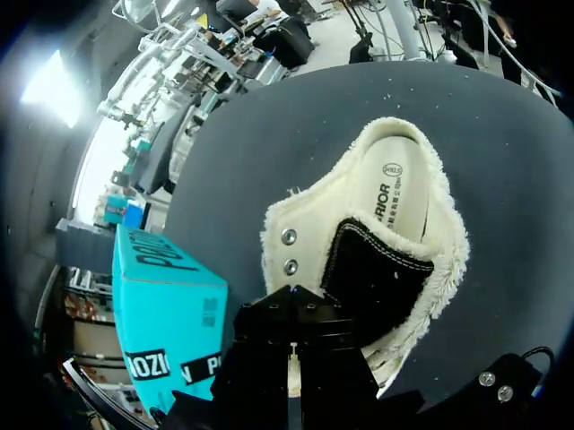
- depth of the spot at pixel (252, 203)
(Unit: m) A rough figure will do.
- 0.27m
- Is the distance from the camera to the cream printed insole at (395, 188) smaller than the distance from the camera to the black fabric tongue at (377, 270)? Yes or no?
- no
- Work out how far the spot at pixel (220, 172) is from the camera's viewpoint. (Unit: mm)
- 346mm
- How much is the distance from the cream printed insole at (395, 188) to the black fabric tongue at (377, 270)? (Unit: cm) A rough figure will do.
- 7cm
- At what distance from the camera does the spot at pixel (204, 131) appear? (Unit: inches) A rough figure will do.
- 19in
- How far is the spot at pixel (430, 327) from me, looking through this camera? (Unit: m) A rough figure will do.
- 0.11m
